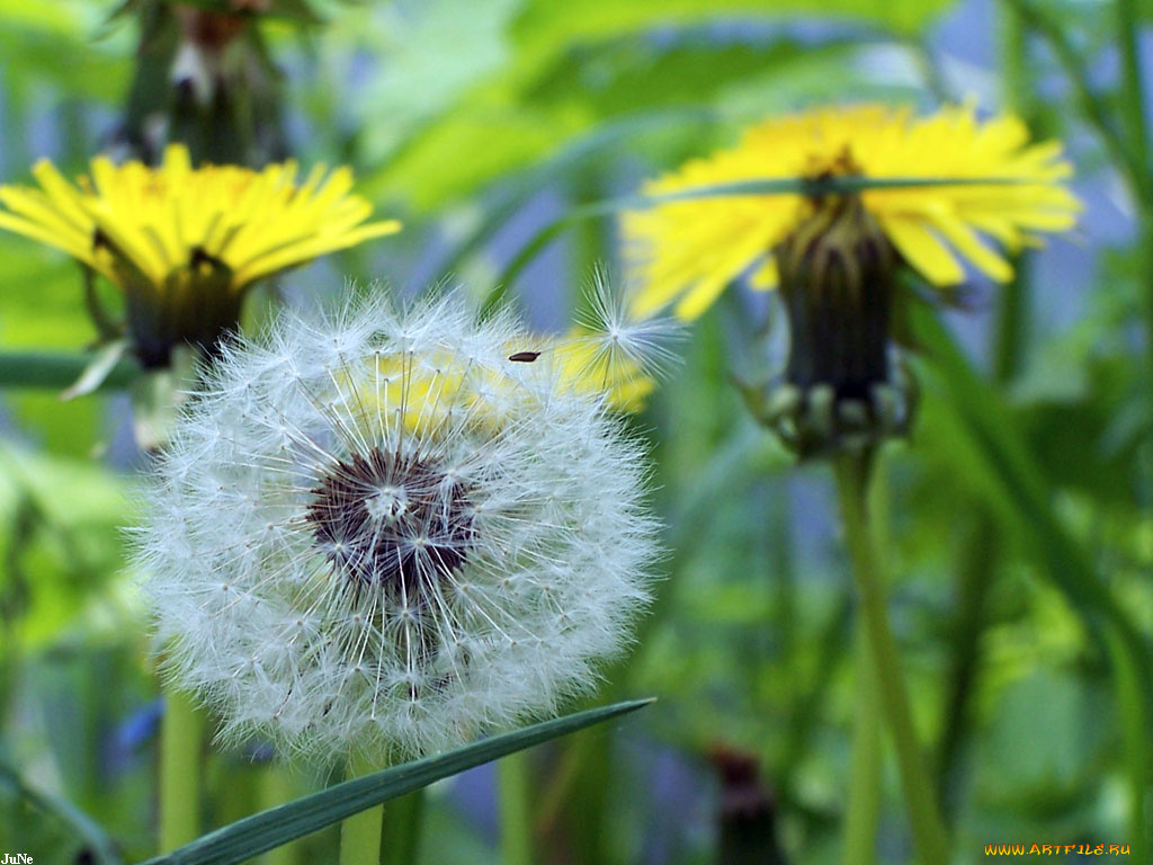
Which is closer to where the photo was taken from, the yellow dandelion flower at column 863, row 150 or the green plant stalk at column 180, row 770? green plant stalk
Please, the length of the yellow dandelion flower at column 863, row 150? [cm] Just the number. 4.8
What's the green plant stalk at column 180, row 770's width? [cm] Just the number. 0.4
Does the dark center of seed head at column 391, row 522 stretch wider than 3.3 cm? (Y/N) N
